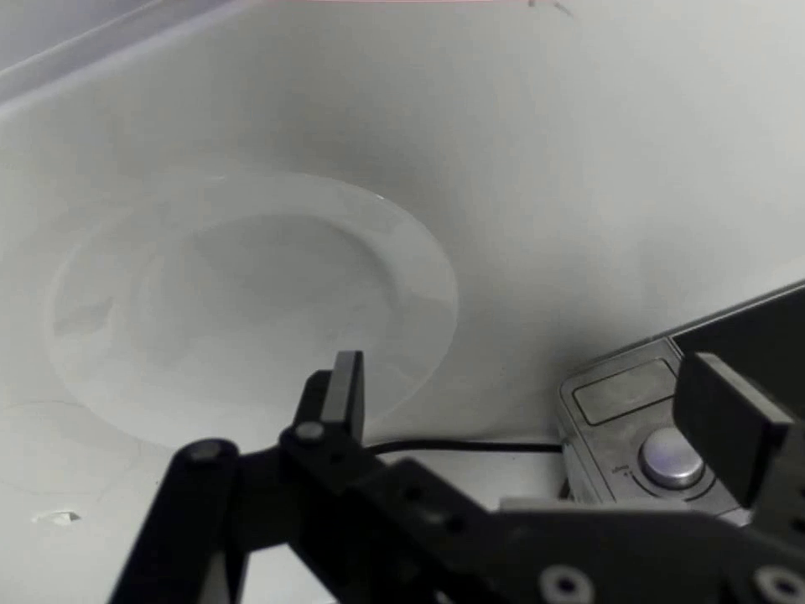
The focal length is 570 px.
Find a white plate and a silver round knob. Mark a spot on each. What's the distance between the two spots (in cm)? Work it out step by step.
White plate: at (257, 271), depth ≈ 26.5 cm
Silver round knob: at (671, 464), depth ≈ 30.5 cm
Offset across the image ≈ 23.2 cm
Depth offset = 30.5 − 26.5 = 4.0 cm
Straight-line distance = √(offset across the image² + depth offset²) = √(23.2² + 4.0²) = 23.5 cm
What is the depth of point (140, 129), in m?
0.209
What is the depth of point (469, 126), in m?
0.240
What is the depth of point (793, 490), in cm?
9.1
